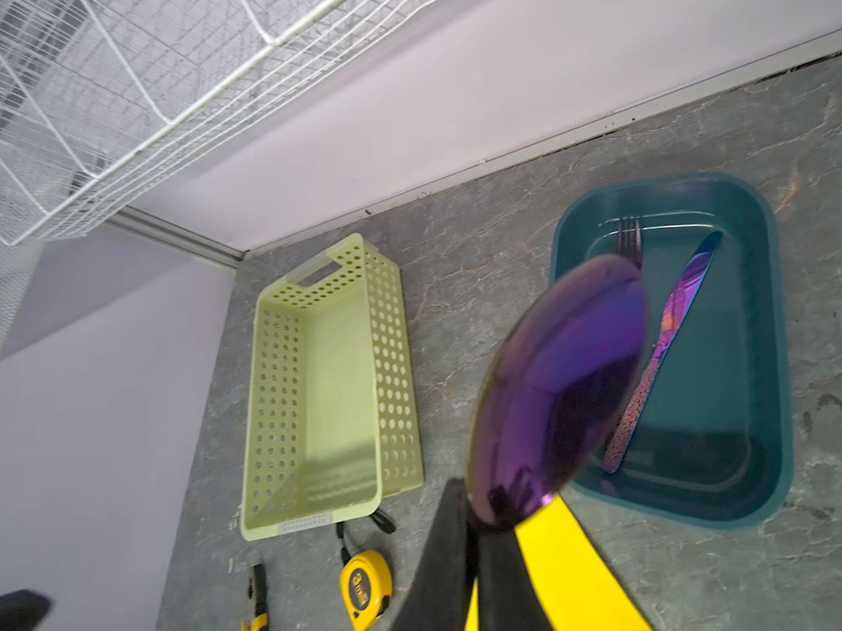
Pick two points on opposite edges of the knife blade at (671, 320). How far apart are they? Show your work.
True span ≈ 22.0 cm
Opposite edges: (604, 470), (711, 233)
Span in the image = sqrt((711 - 604)^2 + (470 - 233)^2) = 260 px
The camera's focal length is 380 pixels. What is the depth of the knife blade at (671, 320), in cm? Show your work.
Depth = focal length * true span / span in the image = 380 * 22.0 / 260 = 32.2 cm
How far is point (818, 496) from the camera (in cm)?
26.3
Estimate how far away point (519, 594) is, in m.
0.060
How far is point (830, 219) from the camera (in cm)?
30.6
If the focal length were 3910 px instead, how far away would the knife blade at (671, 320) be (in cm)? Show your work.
Depth = focal length * true span / span in the image = 3910 * 22.0 / 260 = 330.8 cm
